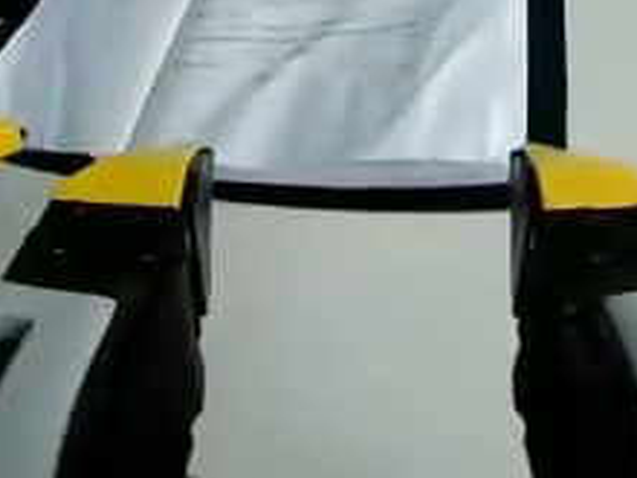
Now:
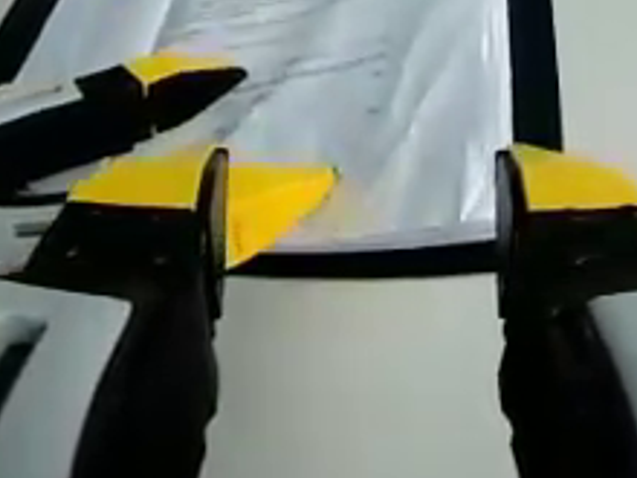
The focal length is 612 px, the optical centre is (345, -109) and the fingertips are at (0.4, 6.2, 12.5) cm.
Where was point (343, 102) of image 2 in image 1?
[376, 58]
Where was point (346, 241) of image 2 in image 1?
[370, 172]
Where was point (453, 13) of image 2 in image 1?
out of view
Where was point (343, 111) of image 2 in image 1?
[375, 65]
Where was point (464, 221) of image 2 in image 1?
[486, 161]
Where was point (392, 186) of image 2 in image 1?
[422, 130]
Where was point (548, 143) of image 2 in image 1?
[556, 138]
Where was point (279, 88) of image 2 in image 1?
[316, 43]
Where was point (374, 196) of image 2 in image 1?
[405, 137]
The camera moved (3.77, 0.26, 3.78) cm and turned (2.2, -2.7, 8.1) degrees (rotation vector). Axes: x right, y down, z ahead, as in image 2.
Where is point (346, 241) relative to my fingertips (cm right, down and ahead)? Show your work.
Match in image 1: (370, 172)
Lens distortion: too large to triangulate
Estimated depth ~ 16.4 cm
Right of the camera ~ 0.0 cm
Down from the camera ~ 10.6 cm
From the fingertips = (right, down, depth) - fingertips = (0.0, 10.6, 16.4) - (0.4, 6.2, 12.5) = (-0.4, 4.4, 3.9) cm
If I closed now, would that point be between the fingertips? no
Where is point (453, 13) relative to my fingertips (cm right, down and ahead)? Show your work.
Match in image 1: out of view, so can't triangulate
Estimated depth ~ 20.6 cm
Right of the camera = (x - centre x) * depth / focal length = (453 - 345) * 20.6 / 612 = 3.6 cm
Down from the camera = (y - centre y) * depth / focal length = (13 - (-109)) * 20.6 / 612 = 4.1 cm
From the fingertips = (right, down, depth) - fingertips = (3.6, 4.1, 20.6) - (0.4, 6.2, 12.5) = (3.2, -2.1, 8.1) cm
If I closed now, would that point be between the fingertips? no
